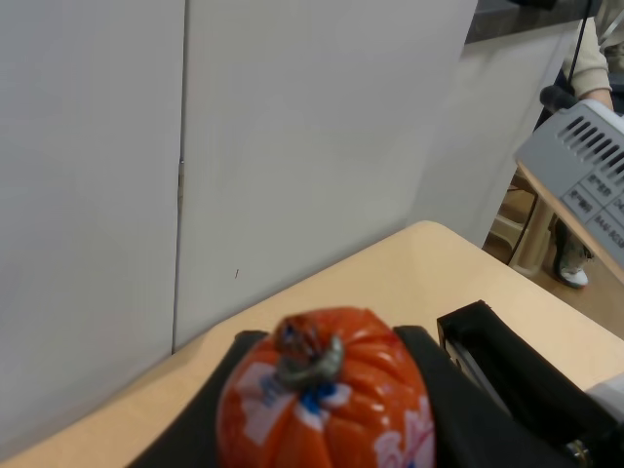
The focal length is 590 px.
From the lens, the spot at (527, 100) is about 105.0 centimetres away.
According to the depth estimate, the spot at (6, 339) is 45.2 centimetres from the camera.
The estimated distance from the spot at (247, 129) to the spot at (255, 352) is 43.2 centimetres.
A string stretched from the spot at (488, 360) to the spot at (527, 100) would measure 92.3 centimetres.
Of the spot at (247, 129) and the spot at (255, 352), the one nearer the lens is the spot at (255, 352).
